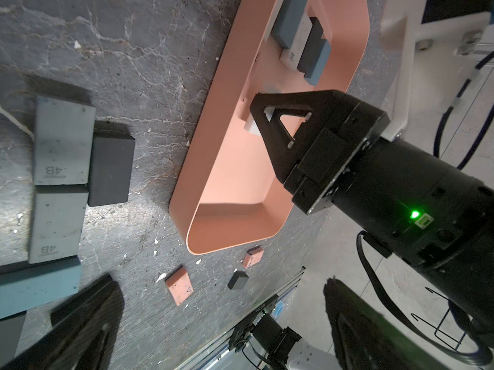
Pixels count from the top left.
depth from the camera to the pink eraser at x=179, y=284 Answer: From the lens, the pink eraser at x=179, y=284 is about 23.3cm away.
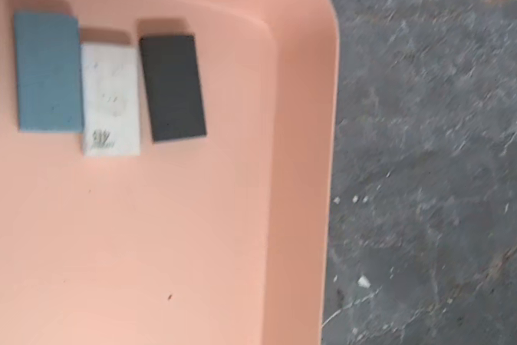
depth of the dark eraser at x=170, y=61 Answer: From the lens, the dark eraser at x=170, y=61 is about 23.0cm away.
